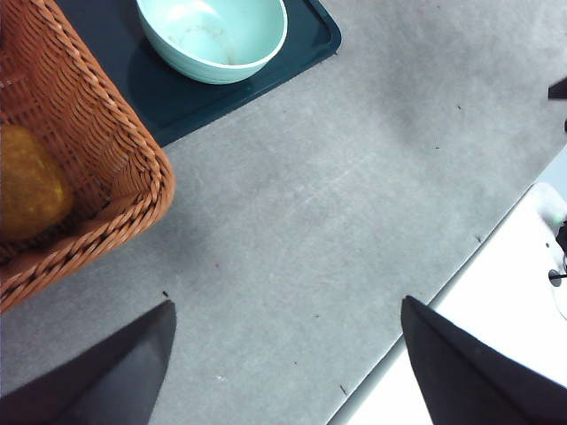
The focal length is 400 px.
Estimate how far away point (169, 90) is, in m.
0.341
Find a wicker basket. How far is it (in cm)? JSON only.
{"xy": [107, 159], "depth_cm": 27.6}
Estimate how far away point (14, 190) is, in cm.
22.9
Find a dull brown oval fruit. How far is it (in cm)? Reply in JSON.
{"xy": [27, 189], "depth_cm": 23.1}
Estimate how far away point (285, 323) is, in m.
0.321
